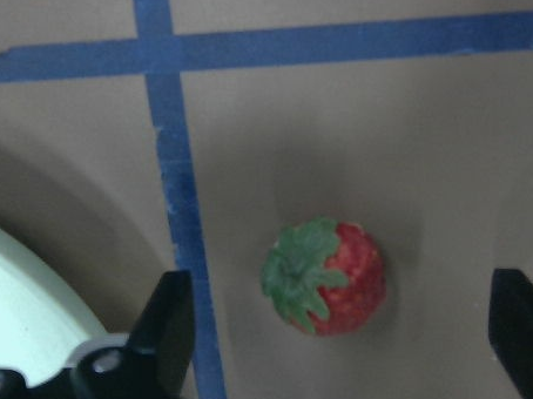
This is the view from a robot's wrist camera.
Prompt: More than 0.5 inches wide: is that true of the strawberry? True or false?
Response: true

